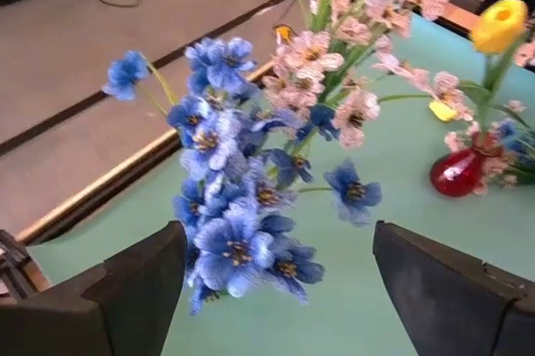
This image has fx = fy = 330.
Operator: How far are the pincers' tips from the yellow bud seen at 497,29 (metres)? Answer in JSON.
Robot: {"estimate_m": 0.262}
